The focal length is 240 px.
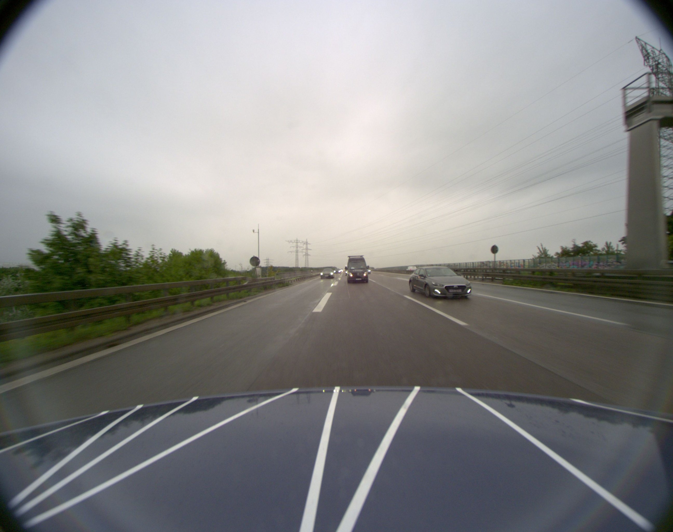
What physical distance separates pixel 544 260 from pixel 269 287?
141 ft

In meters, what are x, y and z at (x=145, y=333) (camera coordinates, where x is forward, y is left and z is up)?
(6.18, 5.05, -1.70)

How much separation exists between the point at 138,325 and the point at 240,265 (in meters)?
15.8

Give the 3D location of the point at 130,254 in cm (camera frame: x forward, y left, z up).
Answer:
(1064, 931, 62)

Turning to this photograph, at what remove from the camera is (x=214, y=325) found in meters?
7.25

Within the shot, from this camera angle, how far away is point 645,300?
28.2 feet

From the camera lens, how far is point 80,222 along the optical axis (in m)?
9.94

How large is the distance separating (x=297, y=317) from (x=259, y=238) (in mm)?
14159

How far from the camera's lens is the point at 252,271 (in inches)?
889

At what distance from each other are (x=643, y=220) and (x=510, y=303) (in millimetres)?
6586

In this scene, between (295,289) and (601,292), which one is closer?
(601,292)

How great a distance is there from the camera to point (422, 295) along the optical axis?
1235cm

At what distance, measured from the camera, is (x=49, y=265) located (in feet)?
28.9

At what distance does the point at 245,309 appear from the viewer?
977cm

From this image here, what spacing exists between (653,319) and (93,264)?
1799cm

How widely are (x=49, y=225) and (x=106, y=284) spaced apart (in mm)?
3190

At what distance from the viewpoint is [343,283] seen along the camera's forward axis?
78.3 ft

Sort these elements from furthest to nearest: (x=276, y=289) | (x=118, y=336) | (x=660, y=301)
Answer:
(x=276, y=289)
(x=660, y=301)
(x=118, y=336)

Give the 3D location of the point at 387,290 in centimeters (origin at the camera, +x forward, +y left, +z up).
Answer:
(1549, -328, -143)

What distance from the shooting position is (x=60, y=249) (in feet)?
30.4

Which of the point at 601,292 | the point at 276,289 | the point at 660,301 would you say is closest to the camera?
the point at 660,301

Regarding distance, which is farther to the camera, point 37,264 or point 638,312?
point 37,264

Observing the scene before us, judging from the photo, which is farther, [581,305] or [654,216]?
[654,216]
